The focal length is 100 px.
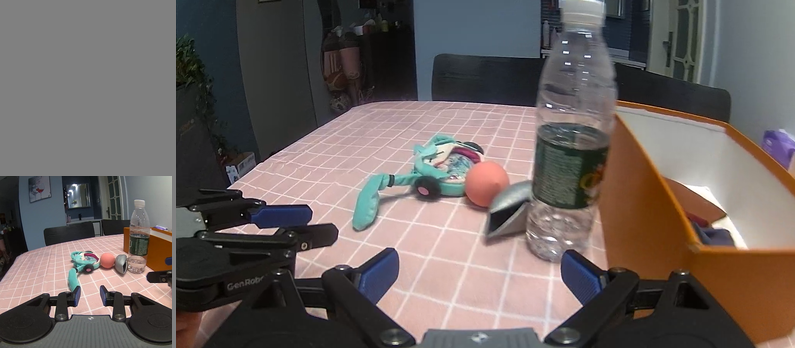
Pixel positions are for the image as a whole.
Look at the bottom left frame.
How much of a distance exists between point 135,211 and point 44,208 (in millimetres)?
1882

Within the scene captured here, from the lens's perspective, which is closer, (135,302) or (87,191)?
(135,302)

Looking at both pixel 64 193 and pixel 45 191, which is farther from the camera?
pixel 64 193

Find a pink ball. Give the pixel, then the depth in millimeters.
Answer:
(107, 260), 307 millimeters

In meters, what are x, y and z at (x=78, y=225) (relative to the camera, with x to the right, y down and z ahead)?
(-0.060, -0.294, 0.753)

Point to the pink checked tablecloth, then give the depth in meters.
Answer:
(37, 271), 0.364 meters

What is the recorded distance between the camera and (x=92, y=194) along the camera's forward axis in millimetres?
2146

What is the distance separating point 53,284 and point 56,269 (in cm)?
8.8

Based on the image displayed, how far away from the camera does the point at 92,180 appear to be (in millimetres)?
1868

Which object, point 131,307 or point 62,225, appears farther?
point 62,225

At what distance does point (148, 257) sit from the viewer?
0.968 ft

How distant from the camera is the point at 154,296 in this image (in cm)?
18.6

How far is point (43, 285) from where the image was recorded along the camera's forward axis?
279 millimetres

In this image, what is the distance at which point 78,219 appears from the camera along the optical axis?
2.389m

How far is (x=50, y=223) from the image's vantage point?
1747 millimetres

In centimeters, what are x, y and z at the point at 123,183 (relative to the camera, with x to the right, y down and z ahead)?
(51.7, -111.5, 100.3)

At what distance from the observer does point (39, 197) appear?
1.441 m

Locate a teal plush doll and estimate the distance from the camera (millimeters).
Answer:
(83, 261), 310 millimeters

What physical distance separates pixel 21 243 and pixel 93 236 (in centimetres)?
310.7

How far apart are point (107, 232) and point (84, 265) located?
63.5 centimetres
